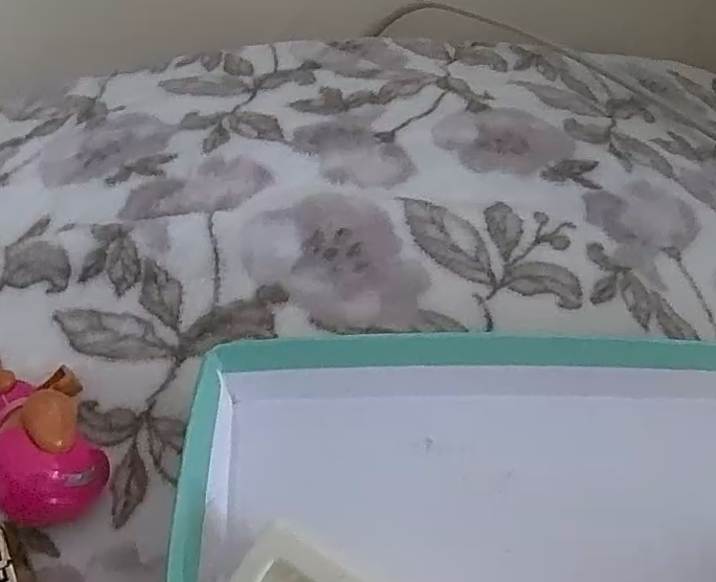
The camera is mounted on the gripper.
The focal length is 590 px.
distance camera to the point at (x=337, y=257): 0.242 m
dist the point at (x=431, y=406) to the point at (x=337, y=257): 0.076 m
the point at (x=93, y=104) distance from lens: 0.341 m
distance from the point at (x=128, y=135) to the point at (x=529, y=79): 0.244 m
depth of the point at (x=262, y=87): 0.338 m
